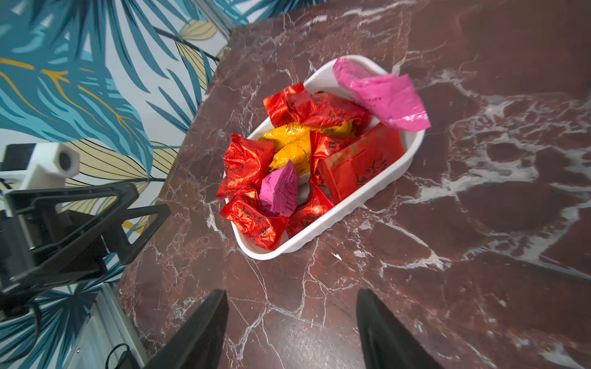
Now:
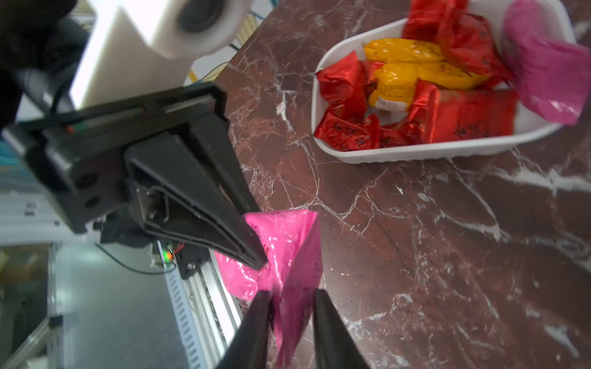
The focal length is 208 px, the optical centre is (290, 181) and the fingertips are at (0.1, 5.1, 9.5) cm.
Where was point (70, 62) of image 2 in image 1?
out of view
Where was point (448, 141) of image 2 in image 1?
[354, 192]
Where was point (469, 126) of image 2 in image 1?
[367, 171]
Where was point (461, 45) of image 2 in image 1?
[308, 116]
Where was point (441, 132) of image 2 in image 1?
[345, 189]
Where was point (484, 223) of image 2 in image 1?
[421, 256]
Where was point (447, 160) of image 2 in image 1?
[361, 207]
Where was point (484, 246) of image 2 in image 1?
[435, 282]
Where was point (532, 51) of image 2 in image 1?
[362, 91]
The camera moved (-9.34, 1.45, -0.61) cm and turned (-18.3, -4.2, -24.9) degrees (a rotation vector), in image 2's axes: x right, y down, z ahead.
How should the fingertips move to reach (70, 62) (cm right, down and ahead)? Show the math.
In image 1: out of view, so can't triangulate
Depth by eye ≈ 11.5 cm
Right of the camera ≈ -12.2 cm
Down from the camera ≈ -6.2 cm
From the fingertips = (right, down, depth) - fingertips = (-12.2, -6.2, 11.5) - (0.1, 5.1, 9.5) = (-12.3, -11.3, 2.0) cm
Between the fingers? no
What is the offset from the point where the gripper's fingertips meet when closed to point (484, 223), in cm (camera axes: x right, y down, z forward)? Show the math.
In image 1: (421, 256)
Lens distortion: small
Corrected for the turn = (421, 256) rotated by (18.3, 4.2, 24.9) degrees = (400, 238)
Disparity in x = 400 - 484 = -84 px
Pixels from centre = 400 - 290 = 110 px
Depth = (focal length × move right - pixels from centre × move ahead) / disparity = (208 × (-9.34) - 110 × (-0.61)) / (-84) = (-1942.72 - (-67.1)) / (-84) = -1875.62 / (-84) = 22.3 cm
Right of the camera ≈ 20.9 cm
Down from the camera ≈ 4.2 cm
From the fingertips = (right, down, depth) - fingertips = (20.9, 4.2, 22.3) - (0.1, 5.1, 9.5) = (20.8, -0.9, 12.8) cm
Between the fingers? no
